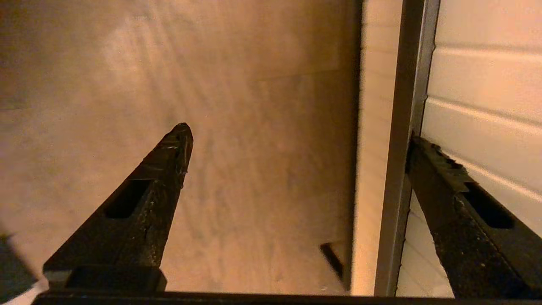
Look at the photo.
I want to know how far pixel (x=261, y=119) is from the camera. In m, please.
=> 0.398 m
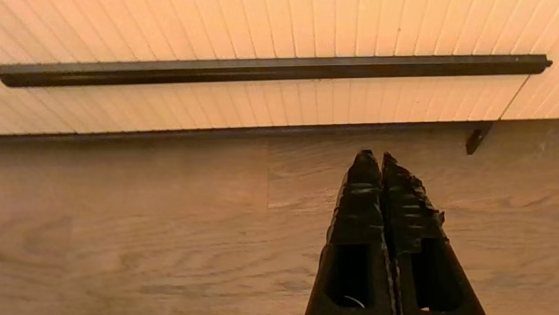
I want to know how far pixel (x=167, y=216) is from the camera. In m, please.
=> 0.741 m
